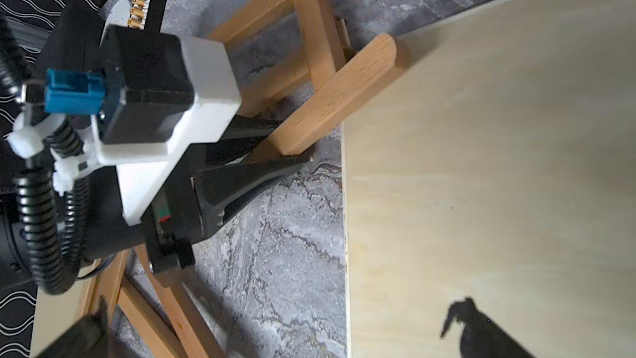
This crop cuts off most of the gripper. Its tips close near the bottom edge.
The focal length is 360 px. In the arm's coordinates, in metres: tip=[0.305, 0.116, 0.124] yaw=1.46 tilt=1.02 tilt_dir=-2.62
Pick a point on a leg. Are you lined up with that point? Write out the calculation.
Leg: pixel (344, 87)
Where the gripper would land, going straight down: (451, 298)
Error right in the image ≈ -0.035 m
Error up in the image ≈ 0.102 m
Image right, in the arm's axes = (cos(yaw), sin(yaw)) = (cos(1.46), sin(1.46)) = (0.111, 0.994)
Image up, in the arm's axes = (-sin(yaw), cos(yaw)) = (-0.994, 0.111)
Move = error right × image right + error up × image up = -0.035 × (0.111, 0.994) + 0.102 × (-0.994, 0.111) = (-0.105, -0.023) m
Goal = tip + move = (0.305, 0.116) + (-0.105, -0.023) = (0.200, 0.093) m
Distance to move = √((-0.105)² + (-0.023)²) = 0.107 m
Lined up (within 0.02 m)? 0.107 ≥ 0.02, so no
